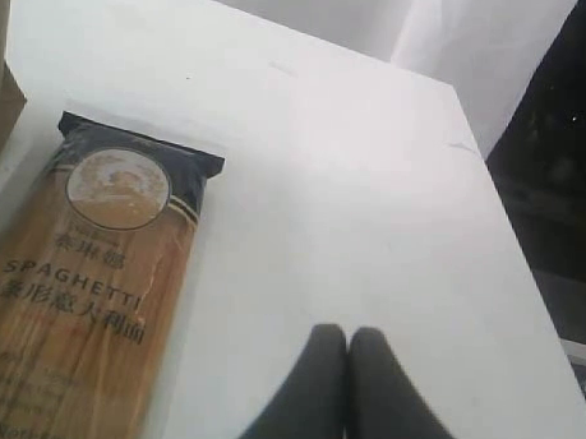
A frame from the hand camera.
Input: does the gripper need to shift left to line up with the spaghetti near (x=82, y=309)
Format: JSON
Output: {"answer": true}
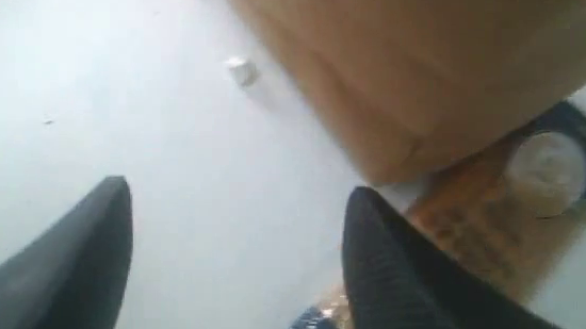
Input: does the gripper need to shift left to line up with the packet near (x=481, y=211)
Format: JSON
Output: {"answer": false}
